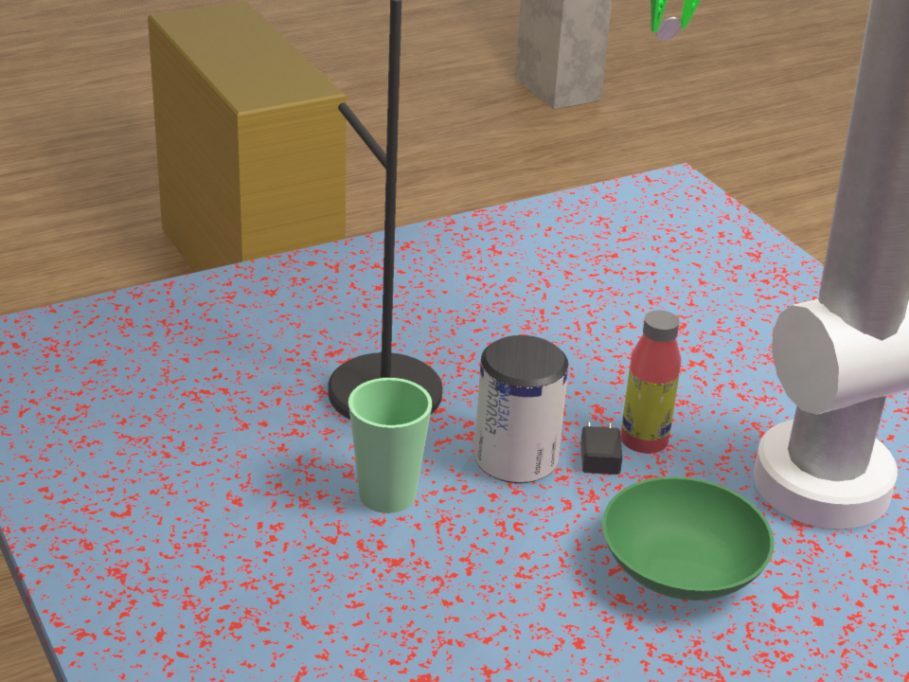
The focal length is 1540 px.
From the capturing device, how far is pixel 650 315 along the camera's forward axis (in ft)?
4.347

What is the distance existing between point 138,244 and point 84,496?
1.690 meters

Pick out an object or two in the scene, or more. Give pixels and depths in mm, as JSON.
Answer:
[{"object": "coin", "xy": [668, 28], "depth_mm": 1426}, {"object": "cup", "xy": [388, 445], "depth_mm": 1241}]

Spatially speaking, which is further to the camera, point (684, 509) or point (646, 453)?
point (646, 453)

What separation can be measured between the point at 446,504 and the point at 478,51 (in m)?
2.582

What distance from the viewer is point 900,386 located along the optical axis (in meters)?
1.250

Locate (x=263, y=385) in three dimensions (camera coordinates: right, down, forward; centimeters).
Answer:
(-17.7, 4.2, 143.2)

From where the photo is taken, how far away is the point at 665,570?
4.078 feet

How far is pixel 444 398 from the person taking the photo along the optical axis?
56.27 inches

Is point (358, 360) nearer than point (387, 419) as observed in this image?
No

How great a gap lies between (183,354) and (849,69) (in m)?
2.686

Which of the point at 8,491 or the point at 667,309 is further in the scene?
the point at 667,309

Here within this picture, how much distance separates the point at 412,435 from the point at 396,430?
1.7cm

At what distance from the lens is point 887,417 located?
143.8 cm

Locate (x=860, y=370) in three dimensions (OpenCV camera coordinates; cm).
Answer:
(31.9, 2.3, 121.5)

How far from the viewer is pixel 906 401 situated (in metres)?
1.460

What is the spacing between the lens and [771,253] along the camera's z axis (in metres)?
1.677

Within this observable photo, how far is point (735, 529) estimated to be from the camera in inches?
49.93
